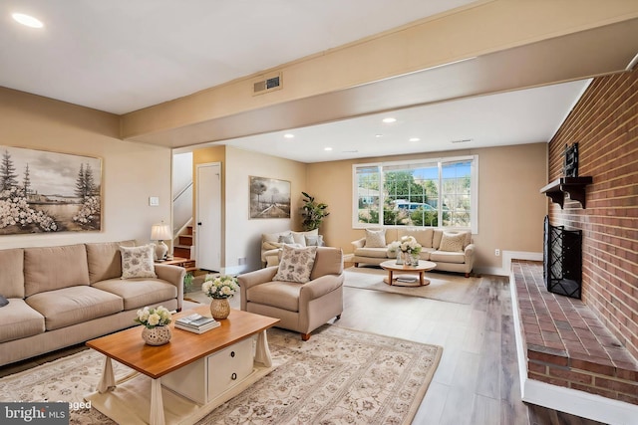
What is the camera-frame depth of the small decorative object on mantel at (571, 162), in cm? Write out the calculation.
Edges: (572, 143), (571, 177)
True size across the view: about 37.4 cm
Size in pixels = sqrt((572 - 571)^2 + (177 - 143)^2) = 34 px
Focal length: about 320 px
Depth = focal length * true size / size in pixels = 320 * 37.4 / 34 = 352.0 cm
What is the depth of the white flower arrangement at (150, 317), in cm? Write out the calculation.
Edges: (134, 319), (171, 317)
True size across the view: about 24.3 cm
Size in pixels = sqrt((171 - 134)^2 + (319 - 317)^2) = 37 px
Depth = focal length * true size / size in pixels = 320 * 24.3 / 37 = 210.2 cm
